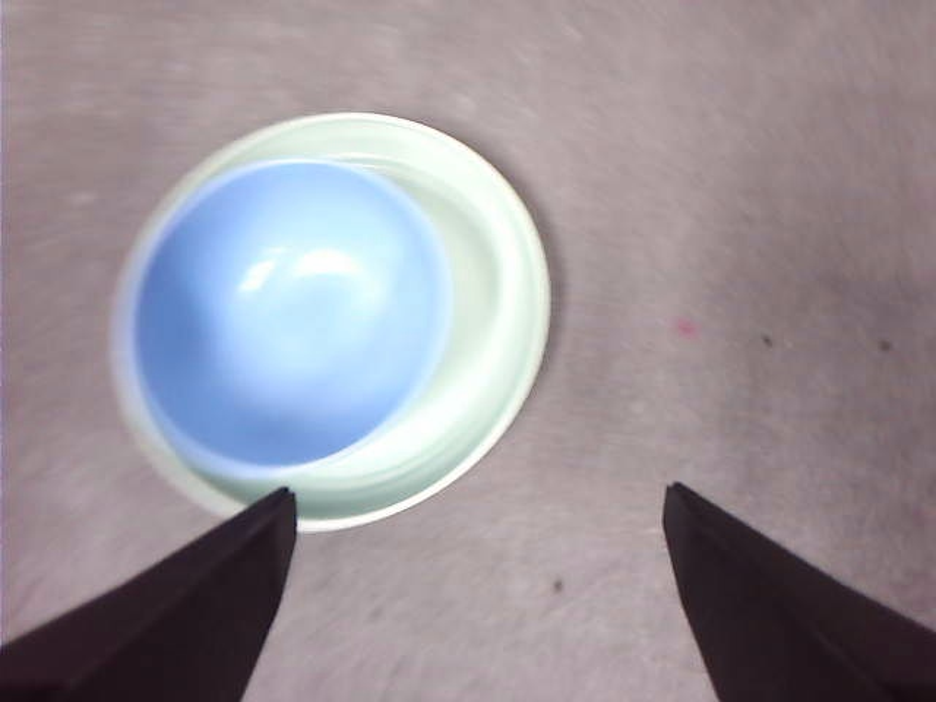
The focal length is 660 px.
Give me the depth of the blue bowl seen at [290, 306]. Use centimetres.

33.6 cm

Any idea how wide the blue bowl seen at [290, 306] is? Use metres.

0.142 m

